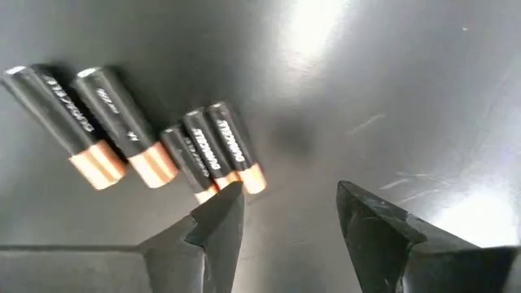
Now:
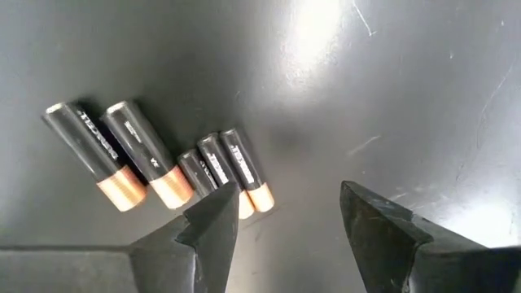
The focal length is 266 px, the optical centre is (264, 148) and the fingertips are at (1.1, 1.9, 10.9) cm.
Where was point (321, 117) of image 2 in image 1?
[319, 99]
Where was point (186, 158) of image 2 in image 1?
[169, 133]
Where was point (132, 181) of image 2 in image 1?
[109, 157]
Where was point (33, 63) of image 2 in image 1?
out of view
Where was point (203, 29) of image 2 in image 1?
out of view
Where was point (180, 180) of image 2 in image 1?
[163, 157]
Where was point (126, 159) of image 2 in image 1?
[102, 132]
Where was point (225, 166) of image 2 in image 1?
[212, 143]
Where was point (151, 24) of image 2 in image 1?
out of view
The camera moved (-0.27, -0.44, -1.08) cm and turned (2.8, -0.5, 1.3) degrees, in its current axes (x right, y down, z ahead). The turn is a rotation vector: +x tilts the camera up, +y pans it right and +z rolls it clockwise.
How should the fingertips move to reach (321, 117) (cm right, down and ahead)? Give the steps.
Same point in image 1: (319, 99)
Lens distortion: small
Corrected for the turn = (319, 99) rotated by (-2.8, 0.5, -1.3) degrees = (320, 111)
Disparity in y = 111 - 117 = -6 px, too small to triangulate
Depth ~ 13.1 cm
Right of the camera = (x - centre x) * depth / focal length = (321 - 264) * 13.1 / 266 = 2.8 cm
Down from the camera = (y - centre y) * depth / focal length = (117 - 148) * 13.1 / 266 = -1.5 cm
From the fingertips = (right, down, depth) - fingertips = (2.8, -1.5, 13.1) - (1.1, 1.9, 10.9) = (1.7, -3.4, 2.2) cm
Would the fingertips close on that exact spot? no
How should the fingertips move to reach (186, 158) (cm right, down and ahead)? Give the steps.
Same point in image 1: (169, 133)
Lens distortion: small, but there's too little parallax to triangulate reliably
Depth ~ 12.0 cm
Right of the camera = (x - centre x) * depth / focal length = (186 - 264) * 12.0 / 266 = -3.5 cm
Down from the camera = (y - centre y) * depth / focal length = (158 - 148) * 12.0 / 266 = 0.5 cm
From the fingertips = (right, down, depth) - fingertips = (-3.5, 0.5, 12.0) - (1.1, 1.9, 10.9) = (-4.6, -1.4, 1.1) cm
Would the fingertips close on that exact spot? maybe
